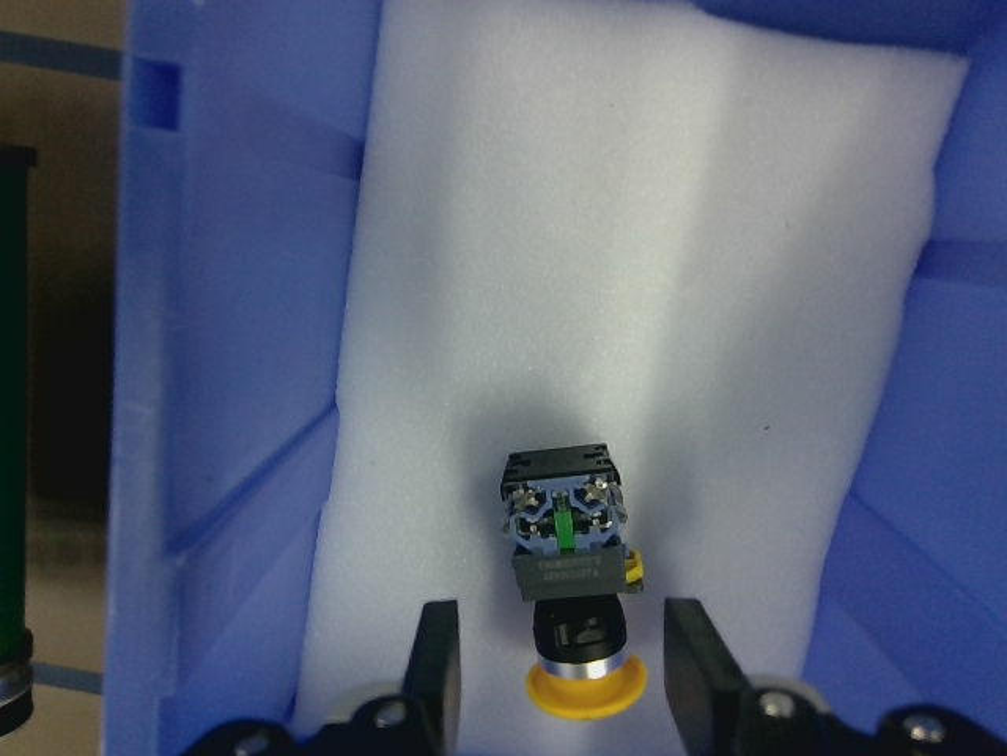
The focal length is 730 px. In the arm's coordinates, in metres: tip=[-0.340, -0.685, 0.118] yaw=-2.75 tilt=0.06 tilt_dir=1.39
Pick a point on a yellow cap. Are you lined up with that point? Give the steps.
Yellow cap: at (571, 700)
Going straight down, the gripper lands at: (554, 545)
Gap right in the picture ≈ 0.005 m
Gap up in the picture ≈ -0.050 m
Picture right, in the arm's axes = (cos(yaw), sin(yaw)) = (cos(-2.75), sin(-2.75)) = (-0.924, -0.382)
Picture up, in the arm's axes = (-sin(yaw), cos(yaw)) = (0.382, -0.924)
Move = gap right × picture right + gap up × picture up = 0.005 × (-0.924, -0.382) + (-0.050) × (0.382, -0.924) = (-0.024, 0.044) m
Target = tip + move = (-0.340, -0.685) + (-0.024, 0.044) = (-0.364, -0.641) m
Distance to move = √((-0.024)² + 0.044²) = 0.050 m
Lined up (within 0.02 m)? 0.050 ≥ 0.02, so no
